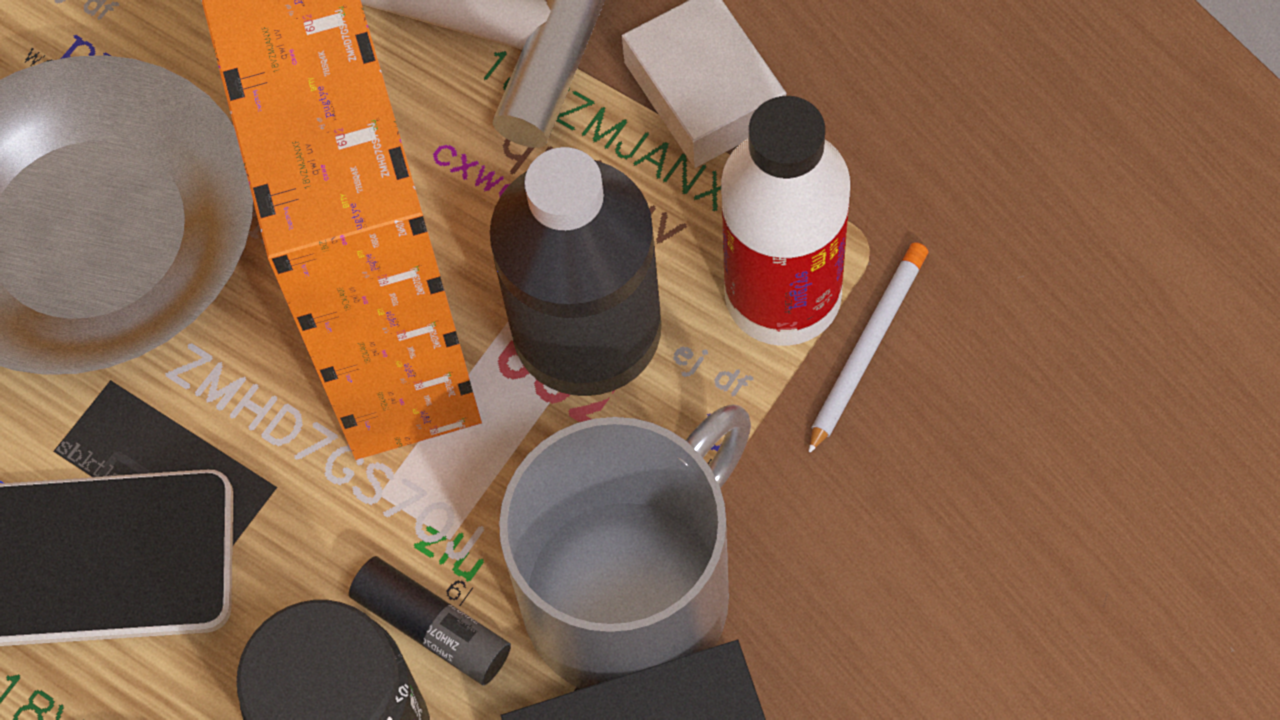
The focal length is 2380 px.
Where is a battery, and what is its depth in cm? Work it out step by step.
Location: (429, 620)
Opposite edges: (357, 572), (501, 667)
Size in the image = √((501 - 357)² + (667 - 572)²) = 173 px
Physical size ≈ 7.3 cm
Distance from the camera = focal length · physical size / size in the image = 2380 · 7.3 / 173 = 100.4 cm
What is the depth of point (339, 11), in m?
0.89
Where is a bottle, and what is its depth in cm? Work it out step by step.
Location: (577, 273)
Opposite edges: (499, 280), (655, 262)
Size in the image = √((655 - 499)² + (280 - 262)²) = 157 px
Physical size ≈ 6.4 cm
Distance from the camera = focal length · physical size / size in the image = 2380 · 6.4 / 157 = 97.0 cm
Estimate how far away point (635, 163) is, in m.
1.09
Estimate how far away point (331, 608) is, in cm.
91.3
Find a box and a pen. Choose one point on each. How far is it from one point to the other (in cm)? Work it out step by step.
Box: at (342, 217), depth ≈ 85.9 cm
Pen: at (867, 344), depth ≈ 104.6 cm
Offset across the image ≈ 21.2 cm
Depth offset = 104.6 - 85.9 = 18.7 cm
Total distance = √(offset across the image² + depth offset²) = √(21.2² + 18.7²) = 28.3 cm
